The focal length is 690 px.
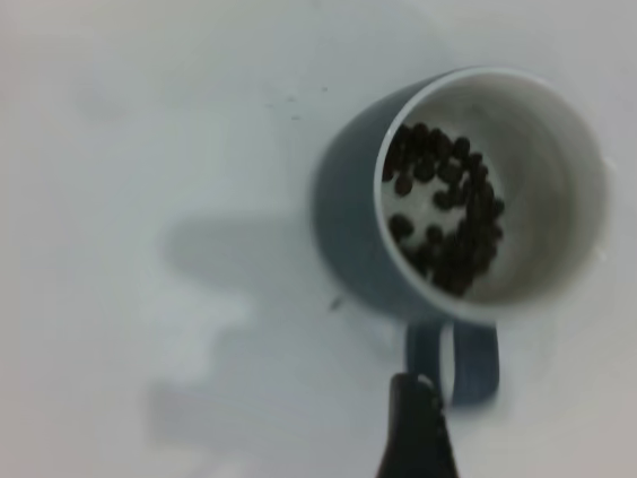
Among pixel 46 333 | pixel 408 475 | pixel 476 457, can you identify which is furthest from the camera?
pixel 476 457

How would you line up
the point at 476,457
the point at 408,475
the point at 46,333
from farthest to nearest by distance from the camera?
the point at 476,457 > the point at 46,333 > the point at 408,475

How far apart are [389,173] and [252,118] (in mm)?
64

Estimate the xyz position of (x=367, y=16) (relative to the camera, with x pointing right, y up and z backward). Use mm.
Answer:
(22, 99, -307)

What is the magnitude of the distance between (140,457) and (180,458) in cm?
1.6

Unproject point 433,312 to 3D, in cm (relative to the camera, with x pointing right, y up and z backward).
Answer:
(3.9, -2.5, -23.7)

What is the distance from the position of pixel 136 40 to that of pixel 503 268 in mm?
182

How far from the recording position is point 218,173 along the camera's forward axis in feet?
0.965

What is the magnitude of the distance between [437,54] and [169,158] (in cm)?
12.6

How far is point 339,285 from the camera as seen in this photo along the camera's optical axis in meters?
0.300

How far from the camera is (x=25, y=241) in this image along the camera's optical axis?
28.1 cm

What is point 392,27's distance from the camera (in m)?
0.307

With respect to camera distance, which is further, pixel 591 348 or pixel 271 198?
pixel 591 348

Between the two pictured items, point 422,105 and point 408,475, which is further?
point 422,105

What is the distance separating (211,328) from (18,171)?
0.103m

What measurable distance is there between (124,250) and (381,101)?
12.7 cm

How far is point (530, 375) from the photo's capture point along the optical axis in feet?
1.031

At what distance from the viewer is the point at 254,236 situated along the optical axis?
0.294 meters

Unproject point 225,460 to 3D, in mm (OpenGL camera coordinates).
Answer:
(-40, -95, -296)

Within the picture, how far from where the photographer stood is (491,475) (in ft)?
1.028

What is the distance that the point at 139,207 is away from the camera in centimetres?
28.9

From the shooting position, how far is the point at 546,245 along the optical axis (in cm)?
24.9

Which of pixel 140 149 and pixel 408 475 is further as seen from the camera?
pixel 140 149
